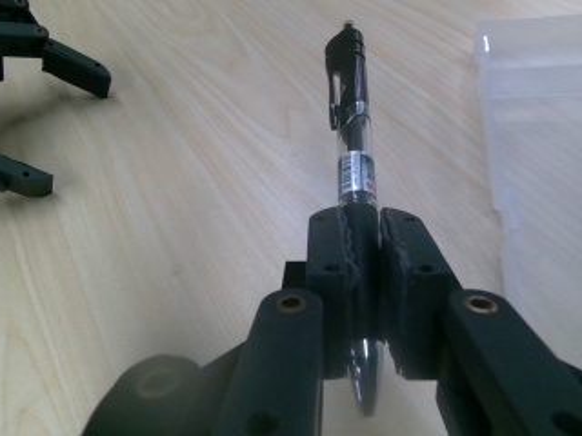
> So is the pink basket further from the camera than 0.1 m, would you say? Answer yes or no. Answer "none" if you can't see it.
none
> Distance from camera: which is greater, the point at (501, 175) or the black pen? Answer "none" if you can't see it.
The point at (501, 175) is deeper.
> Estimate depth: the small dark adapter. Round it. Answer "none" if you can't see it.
none
